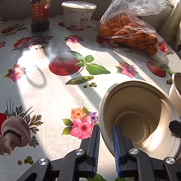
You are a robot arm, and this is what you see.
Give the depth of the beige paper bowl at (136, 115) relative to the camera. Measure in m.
0.178 m.

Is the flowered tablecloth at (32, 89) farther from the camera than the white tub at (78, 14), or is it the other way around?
The white tub.

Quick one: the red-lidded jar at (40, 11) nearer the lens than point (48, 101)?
No.

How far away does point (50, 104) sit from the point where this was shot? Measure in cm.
18.3 cm.

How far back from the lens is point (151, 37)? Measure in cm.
31.1 cm.

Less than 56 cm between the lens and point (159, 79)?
Yes.

